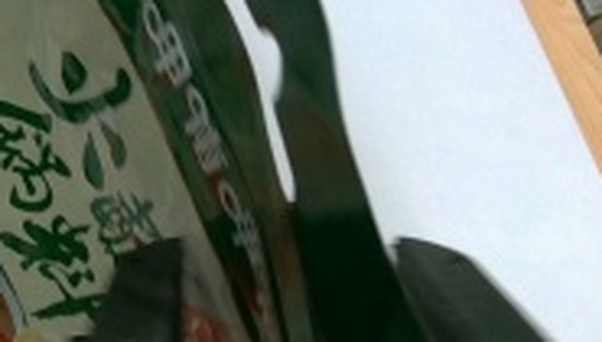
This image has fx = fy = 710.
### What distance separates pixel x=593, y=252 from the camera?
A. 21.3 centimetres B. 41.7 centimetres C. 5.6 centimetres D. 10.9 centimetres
B

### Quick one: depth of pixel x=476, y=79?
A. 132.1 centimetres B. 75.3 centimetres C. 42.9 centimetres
C

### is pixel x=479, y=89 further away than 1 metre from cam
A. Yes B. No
B

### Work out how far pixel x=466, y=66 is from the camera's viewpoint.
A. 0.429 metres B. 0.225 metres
A

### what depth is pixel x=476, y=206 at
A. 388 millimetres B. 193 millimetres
A

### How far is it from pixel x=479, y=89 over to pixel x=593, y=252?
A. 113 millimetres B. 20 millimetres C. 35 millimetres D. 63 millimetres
A

